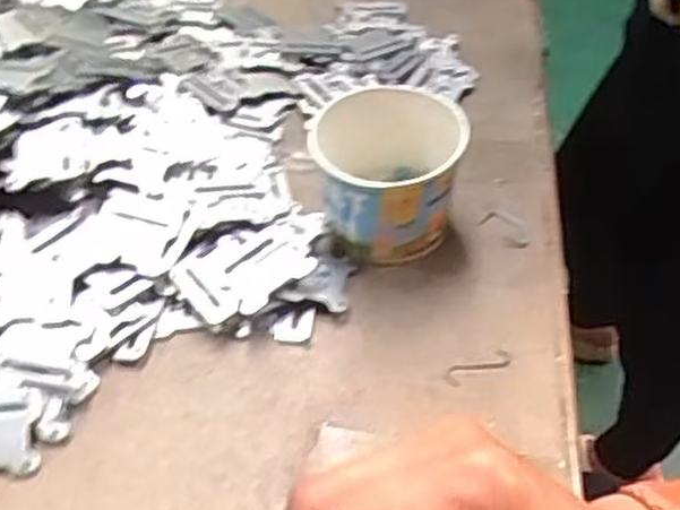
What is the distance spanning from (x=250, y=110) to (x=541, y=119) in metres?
0.216

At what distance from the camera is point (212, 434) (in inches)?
17.84

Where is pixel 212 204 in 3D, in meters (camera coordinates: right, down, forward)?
(-0.080, -0.032, 0.529)

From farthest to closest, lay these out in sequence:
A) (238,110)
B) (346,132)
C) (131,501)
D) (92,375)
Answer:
1. (238,110)
2. (346,132)
3. (92,375)
4. (131,501)

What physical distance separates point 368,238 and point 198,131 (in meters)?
0.157

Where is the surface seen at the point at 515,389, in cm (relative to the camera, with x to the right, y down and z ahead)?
(9.5, 7.3, 46.8)

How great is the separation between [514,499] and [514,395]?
25.1 centimetres

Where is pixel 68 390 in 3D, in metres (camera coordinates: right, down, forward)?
(-0.146, 0.073, 0.460)

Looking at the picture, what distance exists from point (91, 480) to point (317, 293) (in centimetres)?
16.2

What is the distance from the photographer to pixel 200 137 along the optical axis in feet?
1.903

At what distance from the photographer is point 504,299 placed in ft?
1.695

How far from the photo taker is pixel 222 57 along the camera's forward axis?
26.38 inches

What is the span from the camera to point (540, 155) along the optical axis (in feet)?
1.979

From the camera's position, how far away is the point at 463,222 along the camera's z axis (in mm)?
556

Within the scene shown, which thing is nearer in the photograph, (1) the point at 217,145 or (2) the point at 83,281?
(2) the point at 83,281

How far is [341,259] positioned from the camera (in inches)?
20.75

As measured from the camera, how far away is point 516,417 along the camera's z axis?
0.456 metres

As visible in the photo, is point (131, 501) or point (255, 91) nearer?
point (131, 501)

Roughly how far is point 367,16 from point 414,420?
392 mm

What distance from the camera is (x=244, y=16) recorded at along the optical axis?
71.4 centimetres

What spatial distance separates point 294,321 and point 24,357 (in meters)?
0.151

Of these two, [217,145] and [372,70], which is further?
[372,70]

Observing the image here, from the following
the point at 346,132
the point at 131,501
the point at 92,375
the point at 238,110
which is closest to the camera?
the point at 131,501
